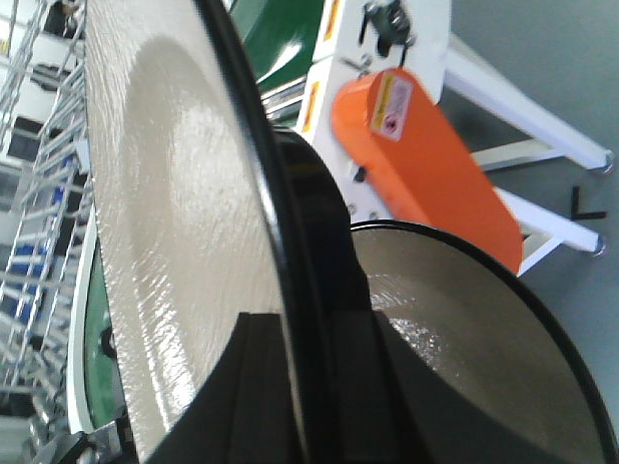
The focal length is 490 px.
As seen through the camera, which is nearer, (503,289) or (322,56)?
(503,289)

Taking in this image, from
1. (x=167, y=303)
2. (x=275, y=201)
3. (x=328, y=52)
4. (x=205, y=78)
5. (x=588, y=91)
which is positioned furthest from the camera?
(x=588, y=91)

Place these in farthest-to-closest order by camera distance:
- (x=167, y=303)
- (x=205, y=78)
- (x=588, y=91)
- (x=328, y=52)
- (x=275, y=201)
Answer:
(x=588, y=91), (x=328, y=52), (x=167, y=303), (x=205, y=78), (x=275, y=201)

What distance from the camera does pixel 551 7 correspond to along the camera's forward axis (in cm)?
146.7

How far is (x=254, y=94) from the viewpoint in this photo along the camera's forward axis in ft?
0.32

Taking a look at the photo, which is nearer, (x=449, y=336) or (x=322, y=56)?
(x=449, y=336)

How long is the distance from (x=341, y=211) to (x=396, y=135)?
1.833ft

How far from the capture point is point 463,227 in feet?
2.26

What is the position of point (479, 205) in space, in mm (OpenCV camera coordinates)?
(240, -37, 703)

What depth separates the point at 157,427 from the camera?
216mm

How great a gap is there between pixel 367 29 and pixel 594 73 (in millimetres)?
909

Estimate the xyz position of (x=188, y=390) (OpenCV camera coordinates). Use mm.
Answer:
(-48, 63, 202)

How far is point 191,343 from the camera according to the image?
7.78 inches

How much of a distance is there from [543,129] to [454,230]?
0.55m

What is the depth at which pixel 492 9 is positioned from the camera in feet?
5.45

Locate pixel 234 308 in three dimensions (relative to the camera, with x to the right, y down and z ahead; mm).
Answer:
(-24, 24, 158)

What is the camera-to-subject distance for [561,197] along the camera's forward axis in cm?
136.9

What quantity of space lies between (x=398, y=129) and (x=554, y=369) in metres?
0.50

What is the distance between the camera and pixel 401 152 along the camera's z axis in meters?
0.66

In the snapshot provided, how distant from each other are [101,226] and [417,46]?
677 mm

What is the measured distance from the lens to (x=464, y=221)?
0.69m

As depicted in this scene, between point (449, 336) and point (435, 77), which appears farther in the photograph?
point (435, 77)

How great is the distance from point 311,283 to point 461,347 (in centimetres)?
15.6
